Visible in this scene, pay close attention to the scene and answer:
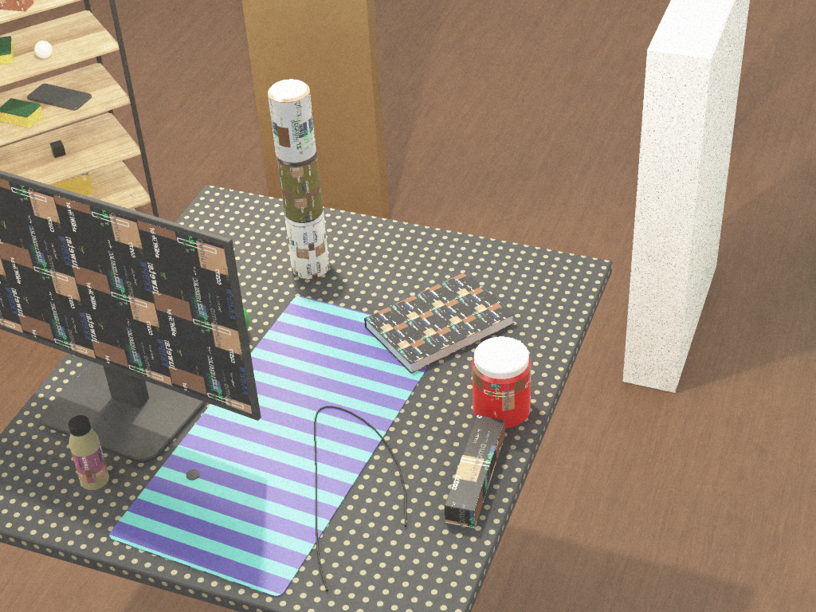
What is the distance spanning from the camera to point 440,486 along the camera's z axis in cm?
199.4

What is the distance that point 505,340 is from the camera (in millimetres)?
2053

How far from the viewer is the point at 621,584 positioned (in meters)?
2.839

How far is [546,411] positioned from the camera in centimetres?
210.2

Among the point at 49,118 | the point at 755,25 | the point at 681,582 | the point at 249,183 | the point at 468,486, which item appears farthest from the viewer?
the point at 755,25

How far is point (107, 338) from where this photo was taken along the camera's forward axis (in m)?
2.042

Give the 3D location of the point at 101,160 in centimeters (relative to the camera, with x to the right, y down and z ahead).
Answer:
(-80.0, -38.0, 357.4)

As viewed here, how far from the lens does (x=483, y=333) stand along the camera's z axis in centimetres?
222.8

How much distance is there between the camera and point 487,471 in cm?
196.3

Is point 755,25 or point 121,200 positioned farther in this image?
point 755,25

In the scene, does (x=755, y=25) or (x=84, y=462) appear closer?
(x=84, y=462)

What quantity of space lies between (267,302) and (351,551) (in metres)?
0.574

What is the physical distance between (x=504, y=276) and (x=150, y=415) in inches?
25.65

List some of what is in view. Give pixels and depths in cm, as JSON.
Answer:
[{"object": "can", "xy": [292, 121], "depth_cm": 216.2}]

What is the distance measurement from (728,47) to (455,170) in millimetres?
1240

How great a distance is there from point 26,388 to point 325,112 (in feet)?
3.426

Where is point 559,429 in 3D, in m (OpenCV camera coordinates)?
(0.352, 0.287, 3.190)

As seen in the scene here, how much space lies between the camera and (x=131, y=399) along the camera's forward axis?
2131 mm
